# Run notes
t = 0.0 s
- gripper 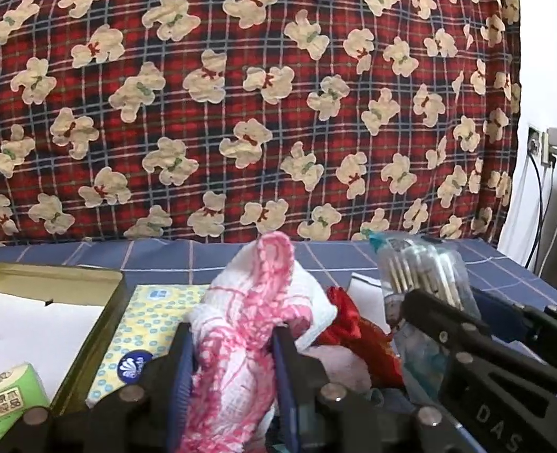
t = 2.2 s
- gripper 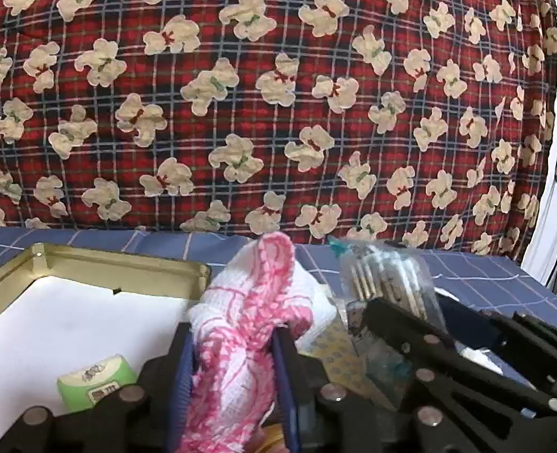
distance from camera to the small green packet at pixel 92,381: 15.0 cm
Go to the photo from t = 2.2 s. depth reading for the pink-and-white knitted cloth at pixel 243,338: 10.3 cm
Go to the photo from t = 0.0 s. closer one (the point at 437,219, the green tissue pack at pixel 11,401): the green tissue pack at pixel 11,401
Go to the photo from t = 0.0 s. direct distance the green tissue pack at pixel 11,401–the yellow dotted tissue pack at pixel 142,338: 9.7 cm
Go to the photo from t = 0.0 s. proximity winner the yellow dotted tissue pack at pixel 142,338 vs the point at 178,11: the yellow dotted tissue pack at pixel 142,338
